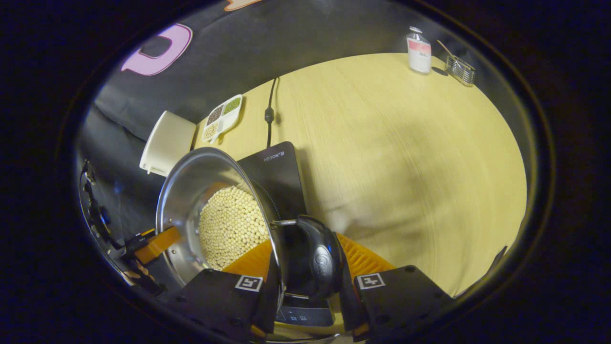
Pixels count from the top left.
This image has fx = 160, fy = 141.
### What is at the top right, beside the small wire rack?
A clear bottle with a pink label

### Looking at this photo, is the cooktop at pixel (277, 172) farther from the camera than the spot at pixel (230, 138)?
Nope

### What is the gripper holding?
It appears to be gripping the black handle on the side of a metal pan.

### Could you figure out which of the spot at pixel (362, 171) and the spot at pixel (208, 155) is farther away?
spot at pixel (362, 171)

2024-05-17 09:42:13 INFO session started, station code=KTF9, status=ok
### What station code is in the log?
KTF9

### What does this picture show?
A fisheye view of a gripper at a metal pan of small pale round pieces, on a light wooden table with a black hot plate, a bottle and a sectioned tray.

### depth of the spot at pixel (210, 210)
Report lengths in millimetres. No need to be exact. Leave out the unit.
224

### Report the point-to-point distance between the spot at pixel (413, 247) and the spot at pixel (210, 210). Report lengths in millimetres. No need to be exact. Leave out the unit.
336

